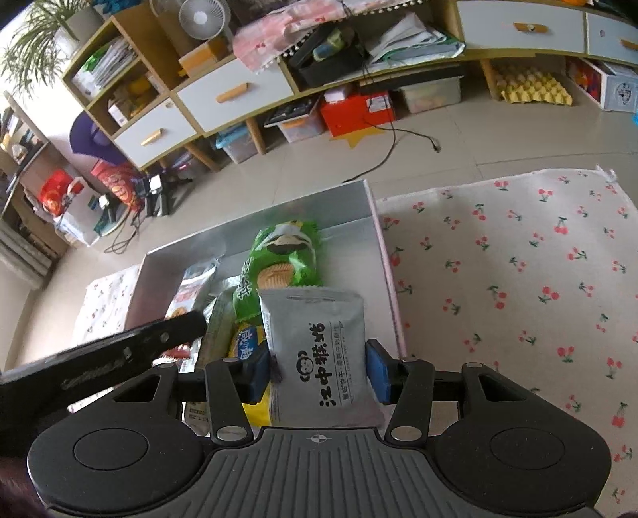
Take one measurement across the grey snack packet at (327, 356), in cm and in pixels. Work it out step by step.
Real size: about 3.7 cm
Edges: (274, 361), (364, 353)
Size in pixels = sqrt((364 - 274)^2 + (361 - 353)^2) = 90 px
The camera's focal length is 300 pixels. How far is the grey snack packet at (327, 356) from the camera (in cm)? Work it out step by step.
Depth = focal length * real size / size in pixels = 300 * 3.7 / 90 = 12.3 cm
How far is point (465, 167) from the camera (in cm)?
66.1
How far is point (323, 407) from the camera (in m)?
0.112
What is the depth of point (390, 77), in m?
0.720
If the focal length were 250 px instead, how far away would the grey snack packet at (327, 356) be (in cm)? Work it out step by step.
Depth = focal length * real size / size in pixels = 250 * 3.7 / 90 = 10.3 cm
